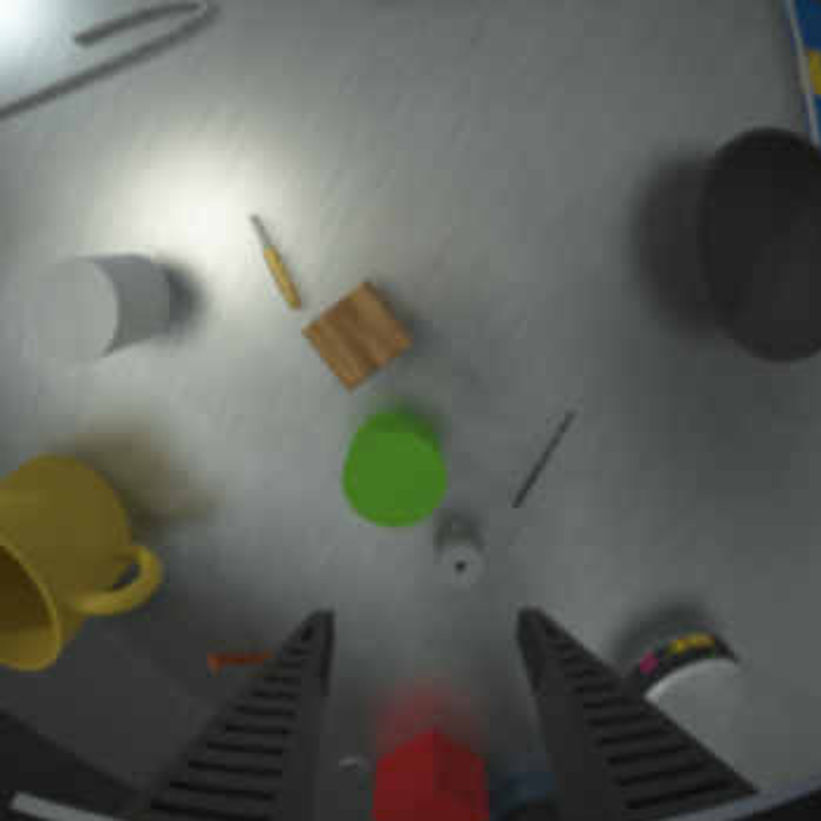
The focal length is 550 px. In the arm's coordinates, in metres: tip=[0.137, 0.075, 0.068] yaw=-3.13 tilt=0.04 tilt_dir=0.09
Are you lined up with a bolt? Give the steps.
Bolt: pixel (236, 659)
Spot straight below the gripper: (420, 451)
Error right in the picture: about -0.106 m
Error up in the picture: about -0.146 m
Picture right, in the arm's axes = (cos(yaw), sin(yaw)) = (cos(-3.13), sin(-3.13)) = (-1.000, -0.012)
Picture up, in the arm's axes = (-sin(yaw), cos(yaw)) = (0.012, -1.000)
Move = error right * picture right + error up * picture up = -0.106 * (-1.000, -0.012) + (-0.146) * (0.012, -1.000) = (0.104, 0.147) m
Target = tip + move = (0.137, 0.075) + (0.104, 0.147) = (0.241, 0.222) m
Distance to move = sqrt(0.104^2 + 0.147^2) = 0.180 m
Lined up (within 0.02 m)? 0.180 >= 0.02, so no
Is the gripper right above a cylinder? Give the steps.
Cylinder: pixel (394, 469)
Spot straight below the gripper: (420, 451)
Error right in the picture: about -0.011 m
Error up in the picture: about -0.008 m
Picture right, in the arm's axes = (cos(yaw), sin(yaw)) = (cos(-3.13), sin(-3.13)) = (-1.000, -0.012)
Picture up, in the arm's axes = (-sin(yaw), cos(yaw)) = (0.012, -1.000)
Move = error right * picture right + error up * picture up = -0.011 * (-1.000, -0.012) + (-0.008) * (0.012, -1.000) = (0.011, 0.008) m
Target = tip + move = (0.137, 0.075) + (0.011, 0.008) = (0.148, 0.083) m
Distance to move = sqrt(0.011^2 + 0.008^2) = 0.014 m
Lined up (within 0.02 m)? 0.014 < 0.02, so yes
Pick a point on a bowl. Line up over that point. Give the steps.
Bowl: pixel (775, 245)
Spot straight below the gripper: (420, 451)
Error right in the picture: about 0.181 m
Error up in the picture: about 0.102 m
Picture right, in the arm's axes = (cos(yaw), sin(yaw)) = (cos(-3.13), sin(-3.13)) = (-1.000, -0.012)
Picture up, in the arm's axes = (-sin(yaw), cos(yaw)) = (0.012, -1.000)
Move = error right * picture right + error up * picture up = 0.181 * (-1.000, -0.012) + 0.102 * (0.012, -1.000) = (-0.180, -0.104) m
Target = tip + move = (0.137, 0.075) + (-0.180, -0.104) = (-0.043, -0.029) m
Distance to move = sqrt((-0.180)^2 + (-0.104)^2) = 0.208 m
Lined up already (within 0.02 m)? 0.208 >= 0.02, so no
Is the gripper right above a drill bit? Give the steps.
Drill bit: pixel (542, 462)
Spot straight below the gripper: (420, 451)
Error right in the picture: about 0.061 m
Error up in the picture: about -0.015 m
Picture right, in the arm's axes = (cos(yaw), sin(yaw)) = (cos(-3.13), sin(-3.13)) = (-1.000, -0.012)
Picture up, in the arm's axes = (-sin(yaw), cos(yaw)) = (0.012, -1.000)
Move = error right * picture right + error up * picture up = 0.061 * (-1.000, -0.012) + (-0.015) * (0.012, -1.000) = (-0.061, 0.014) m
Target = tip + move = (0.137, 0.075) + (-0.061, 0.014) = (0.076, 0.089) m
Distance to move = sqrt((-0.061)^2 + 0.014^2) = 0.063 m
Lined up (within 0.02 m)? 0.063 >= 0.02, so no
